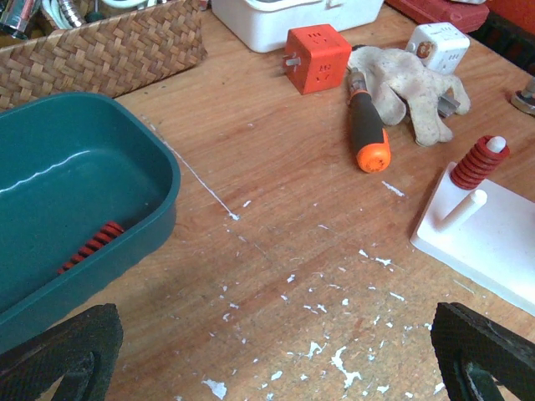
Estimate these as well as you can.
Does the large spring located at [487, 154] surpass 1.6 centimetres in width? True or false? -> True
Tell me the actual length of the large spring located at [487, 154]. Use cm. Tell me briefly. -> Roughly 6.1 centimetres at its longest.
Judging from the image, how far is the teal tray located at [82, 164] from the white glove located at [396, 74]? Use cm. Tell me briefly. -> Around 37.5 centimetres, point to point.
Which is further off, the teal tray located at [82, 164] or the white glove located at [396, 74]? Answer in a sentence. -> The more distant is the white glove.
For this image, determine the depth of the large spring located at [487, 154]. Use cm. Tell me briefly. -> About 30.2 centimetres from the camera.
